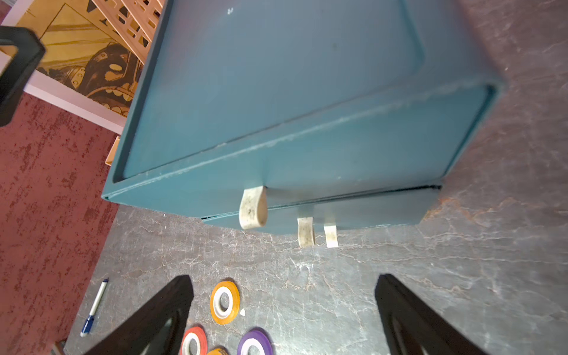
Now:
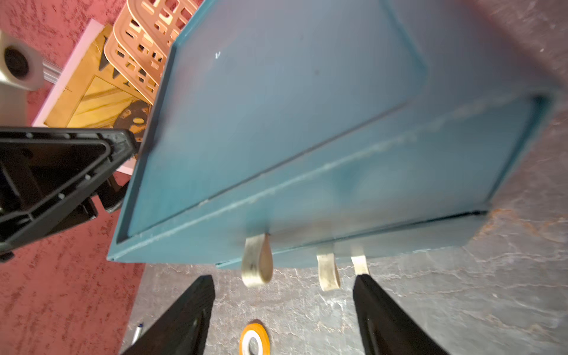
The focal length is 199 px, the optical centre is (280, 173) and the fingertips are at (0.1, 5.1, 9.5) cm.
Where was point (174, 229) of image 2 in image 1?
[188, 167]
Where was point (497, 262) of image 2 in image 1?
[438, 239]
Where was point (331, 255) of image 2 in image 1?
[310, 218]
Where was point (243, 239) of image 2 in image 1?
[241, 190]
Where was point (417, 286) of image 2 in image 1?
[374, 254]
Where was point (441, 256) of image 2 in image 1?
[397, 232]
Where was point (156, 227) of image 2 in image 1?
[165, 166]
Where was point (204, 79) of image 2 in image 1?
[213, 33]
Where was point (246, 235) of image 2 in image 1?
[246, 186]
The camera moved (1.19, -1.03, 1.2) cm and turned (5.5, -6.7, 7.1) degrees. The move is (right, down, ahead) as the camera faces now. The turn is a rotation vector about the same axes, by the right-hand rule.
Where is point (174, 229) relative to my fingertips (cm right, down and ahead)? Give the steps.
Same point in image 1: (188, 167)
Lens distortion: small
With the camera's turn undone = (188, 167) rotated by (-5.5, 6.7, -7.1) degrees = (216, 196)
Shift in x = 216 - 174 = 42 px
Pixels from centre = 216 - 280 = -64 px
Depth = (focal length × move right - pixels from centre × move ahead) / shift = (199 × 1.19 - (-64) × 1.2) / 42 = (236.81 - (-76.8)) / 42 = 313.61 / 42 = 7.5 cm
Right of the camera ≈ -4.0 cm
Down from the camera ≈ 1.9 cm
Offset = (right, down, depth) - fingertips = (-4.0, 1.9, 7.5) - (0.1, 5.1, 9.5) = (-4.1, -3.2, -2.0) cm
Between the fingers? no
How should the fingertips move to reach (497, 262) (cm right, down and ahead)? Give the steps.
Same point in image 1: (438, 239)
Lens distortion: small
With the camera's turn undone = (438, 239) rotated by (-5.5, 6.7, -7.1) degrees = (497, 245)
Shift in y = 245 - 262 = -17 px
Pixels from centre = 245 - 173 = 72 px
Depth = (focal length × move down - pixels from centre × move ahead) / shift = (199 × (-1.03) - 72 × 1.2) / (-17) = (-204.97 - 86.4) / (-17) = -291.37 / (-17) = 17.1 cm
Right of the camera ≈ 18.7 cm
Down from the camera ≈ 7.2 cm
Offset = (right, down, depth) - fingertips = (18.7, 7.2, 17.1) - (0.1, 5.1, 9.5) = (18.6, 2.1, 7.6) cm
Between the fingers? no
